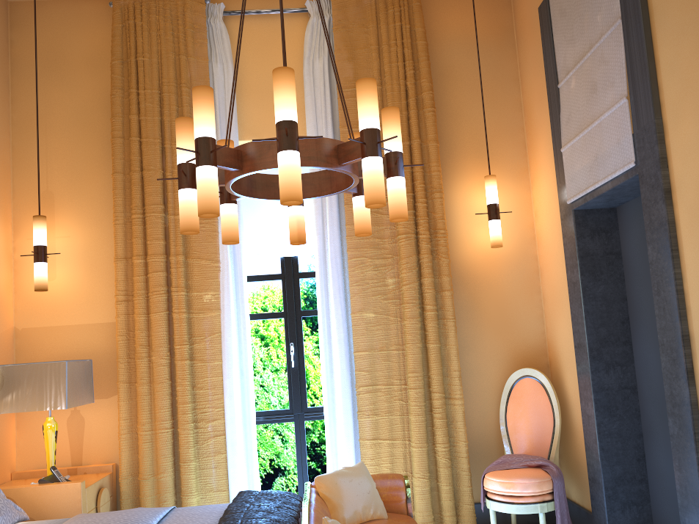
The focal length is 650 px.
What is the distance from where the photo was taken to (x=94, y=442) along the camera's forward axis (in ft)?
15.1

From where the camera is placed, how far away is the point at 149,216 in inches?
183

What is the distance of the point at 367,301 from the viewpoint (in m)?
4.70

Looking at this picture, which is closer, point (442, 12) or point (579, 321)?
point (579, 321)

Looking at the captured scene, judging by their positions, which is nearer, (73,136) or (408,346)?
(408,346)

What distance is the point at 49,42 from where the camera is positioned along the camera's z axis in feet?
16.4

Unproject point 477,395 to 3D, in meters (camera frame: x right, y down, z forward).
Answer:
(0.95, 0.99, 4.80)

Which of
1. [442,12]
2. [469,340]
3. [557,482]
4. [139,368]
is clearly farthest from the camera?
[442,12]

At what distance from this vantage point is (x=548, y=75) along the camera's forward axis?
448 centimetres

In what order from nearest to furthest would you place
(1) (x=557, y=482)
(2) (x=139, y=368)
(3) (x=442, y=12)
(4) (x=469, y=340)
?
(1) (x=557, y=482), (2) (x=139, y=368), (4) (x=469, y=340), (3) (x=442, y=12)

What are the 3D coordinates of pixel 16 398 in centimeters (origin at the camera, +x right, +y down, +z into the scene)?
(-204, 84, 396)

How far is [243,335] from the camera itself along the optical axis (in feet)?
15.4

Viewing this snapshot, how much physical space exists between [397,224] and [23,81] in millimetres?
3024

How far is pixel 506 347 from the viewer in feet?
16.0

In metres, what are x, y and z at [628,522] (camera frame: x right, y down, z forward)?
(1.71, 1.60, 3.94)

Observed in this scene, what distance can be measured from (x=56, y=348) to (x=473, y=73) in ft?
12.4

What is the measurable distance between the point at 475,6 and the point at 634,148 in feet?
7.86

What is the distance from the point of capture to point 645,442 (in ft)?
13.1

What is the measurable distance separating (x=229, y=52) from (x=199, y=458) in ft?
9.82

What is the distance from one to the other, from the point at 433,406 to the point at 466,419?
36 centimetres

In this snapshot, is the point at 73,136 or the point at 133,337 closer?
the point at 133,337

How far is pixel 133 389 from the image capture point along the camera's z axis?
4.54 meters

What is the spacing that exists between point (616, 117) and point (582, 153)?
1.52 feet
